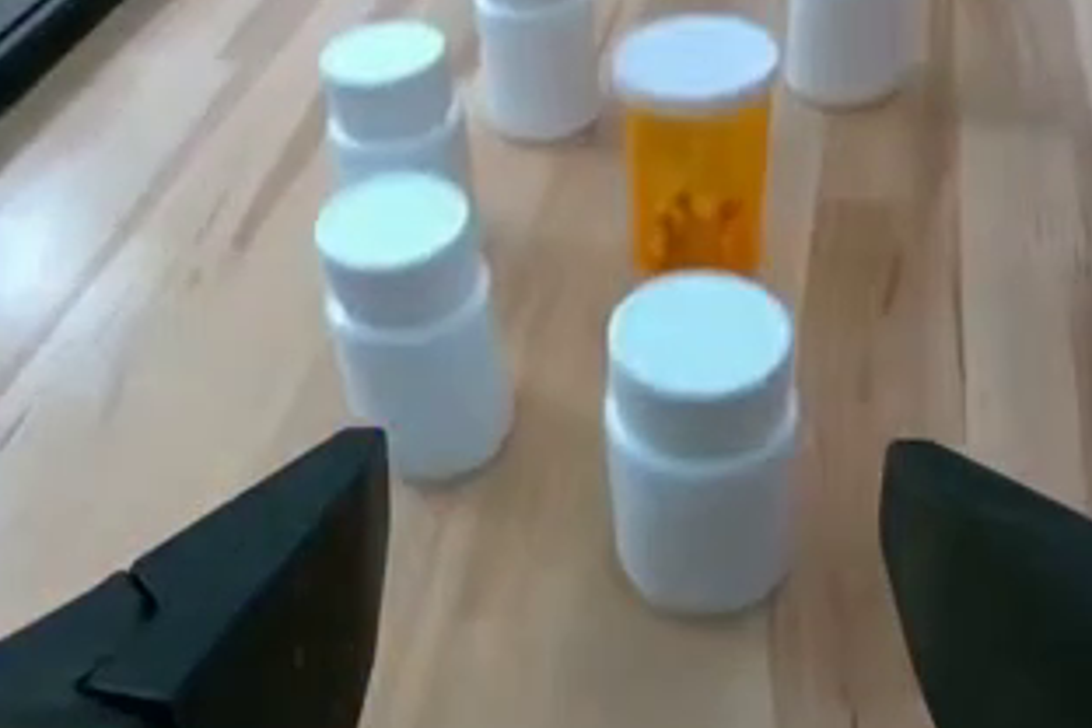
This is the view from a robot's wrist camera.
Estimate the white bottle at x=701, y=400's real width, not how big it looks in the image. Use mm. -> Close to 37 mm.
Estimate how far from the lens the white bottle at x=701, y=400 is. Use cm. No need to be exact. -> Around 21 cm.
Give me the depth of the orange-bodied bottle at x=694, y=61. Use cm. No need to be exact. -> About 30 cm from the camera.
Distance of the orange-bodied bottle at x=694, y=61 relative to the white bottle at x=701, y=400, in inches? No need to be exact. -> Roughly 5 in in a straight line.
